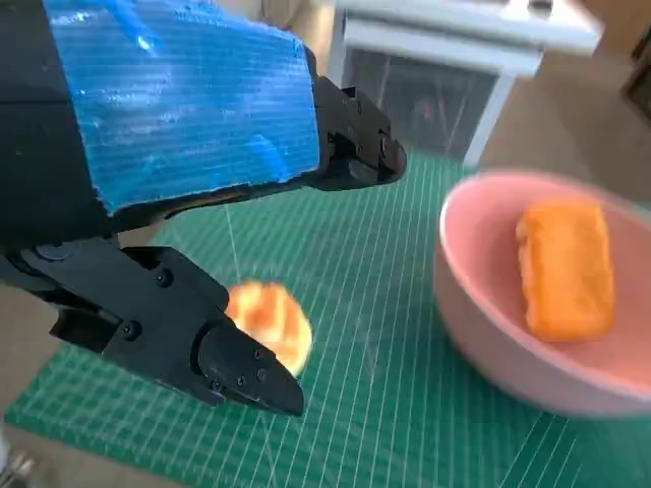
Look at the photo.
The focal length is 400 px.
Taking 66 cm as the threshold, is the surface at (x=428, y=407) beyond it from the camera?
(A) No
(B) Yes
(A)
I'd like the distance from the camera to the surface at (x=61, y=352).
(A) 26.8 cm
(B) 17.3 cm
(A)
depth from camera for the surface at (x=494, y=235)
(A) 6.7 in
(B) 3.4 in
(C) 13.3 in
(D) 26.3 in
(C)
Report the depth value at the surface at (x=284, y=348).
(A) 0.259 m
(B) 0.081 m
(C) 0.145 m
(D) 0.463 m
(A)
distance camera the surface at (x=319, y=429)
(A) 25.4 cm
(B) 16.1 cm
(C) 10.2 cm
(A)
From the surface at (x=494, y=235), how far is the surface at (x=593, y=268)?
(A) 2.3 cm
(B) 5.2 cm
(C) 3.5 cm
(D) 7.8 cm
(D)
